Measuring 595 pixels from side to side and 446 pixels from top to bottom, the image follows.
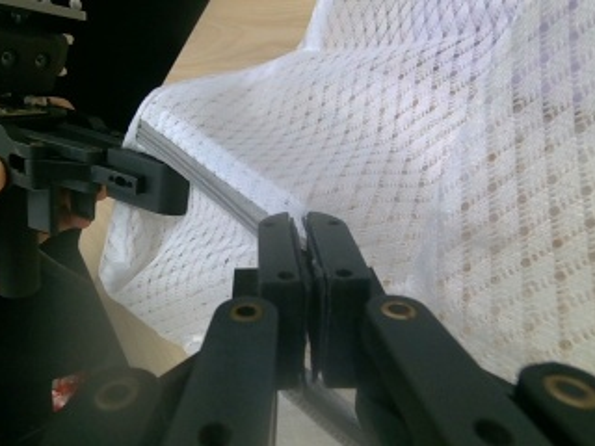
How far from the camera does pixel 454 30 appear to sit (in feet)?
0.57

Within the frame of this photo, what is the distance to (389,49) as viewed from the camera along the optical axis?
0.640ft

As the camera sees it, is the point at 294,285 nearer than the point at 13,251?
Yes

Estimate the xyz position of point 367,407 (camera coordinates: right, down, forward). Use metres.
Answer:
(0.012, 0.032, 0.072)

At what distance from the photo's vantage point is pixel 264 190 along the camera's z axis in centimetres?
12.2

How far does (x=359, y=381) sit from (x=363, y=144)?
12.1 cm

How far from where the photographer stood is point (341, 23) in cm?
21.2

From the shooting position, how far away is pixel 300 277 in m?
0.08

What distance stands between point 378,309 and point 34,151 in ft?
0.42

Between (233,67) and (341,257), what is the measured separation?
0.28 meters

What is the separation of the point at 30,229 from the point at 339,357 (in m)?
0.19

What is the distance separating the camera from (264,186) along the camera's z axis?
0.402ft

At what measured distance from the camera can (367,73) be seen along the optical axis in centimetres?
19.6

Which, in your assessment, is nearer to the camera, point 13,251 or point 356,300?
point 356,300

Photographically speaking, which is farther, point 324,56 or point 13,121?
point 324,56

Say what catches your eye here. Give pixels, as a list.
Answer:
- grey zipper strip (205, 186)

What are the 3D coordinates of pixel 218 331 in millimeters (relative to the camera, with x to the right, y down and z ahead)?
(-12, 17, 63)

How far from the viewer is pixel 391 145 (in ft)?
0.57
